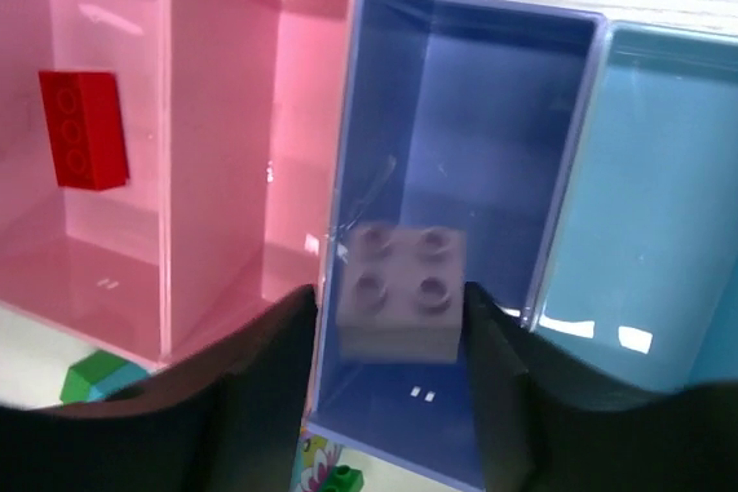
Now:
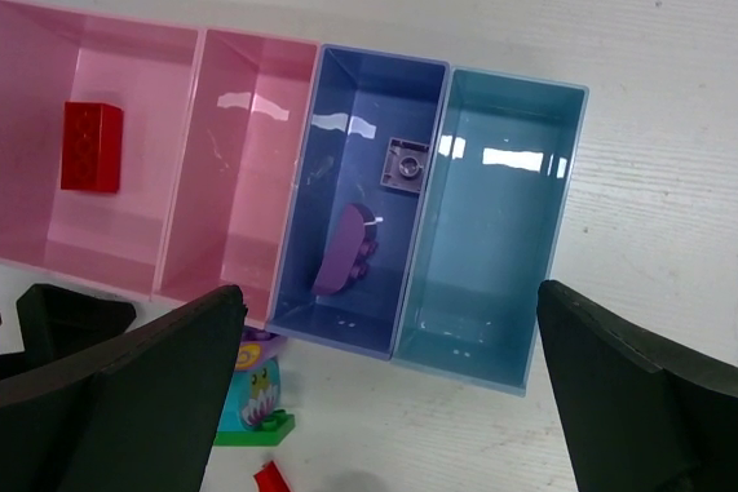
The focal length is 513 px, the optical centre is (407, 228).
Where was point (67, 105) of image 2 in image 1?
[42, 76]
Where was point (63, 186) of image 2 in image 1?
[61, 183]
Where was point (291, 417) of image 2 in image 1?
[358, 475]
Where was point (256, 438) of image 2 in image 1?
out of view
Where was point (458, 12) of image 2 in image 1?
out of view
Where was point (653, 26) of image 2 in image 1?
out of view
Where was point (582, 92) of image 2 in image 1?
out of view
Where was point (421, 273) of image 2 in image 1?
hidden
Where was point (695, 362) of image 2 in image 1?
on the gripper
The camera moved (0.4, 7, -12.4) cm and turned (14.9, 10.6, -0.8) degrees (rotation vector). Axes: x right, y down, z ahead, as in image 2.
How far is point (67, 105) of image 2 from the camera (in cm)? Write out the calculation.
Same point in image 1: (42, 76)
Lens distortion: small
Without the rotation = (42, 76) rotated by (-14.9, -10.6, 0.8) degrees = (-99, 194)
Parallax in x = -99 - 67 = -166 px
Pixels from centre = -99 - 407 = -506 px
Depth = (focal length * move right - pixels from centre * move ahead) / parallax = (513 * 0.4 - (-506) * (-12.4)) / (-166) = (205.2 - 6274.4) / (-166) = -6069.2 / (-166) = 36.6 cm
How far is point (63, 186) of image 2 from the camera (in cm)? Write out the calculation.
Same point in image 1: (61, 183)
Lens distortion: small
Without the rotation = (61, 183) rotated by (-14.9, -10.6, 0.8) degrees = (-104, 315)
Parallax in x = -104 - 63 = -167 px
Pixels from centre = -104 - 407 = -511 px
Depth = (focal length * move right - pixels from centre * move ahead) / parallax = (513 * 0.4 - (-511) * (-12.4)) / (-167) = (205.2 - 6336.4) / (-167) = -6131.2 / (-167) = 36.7 cm
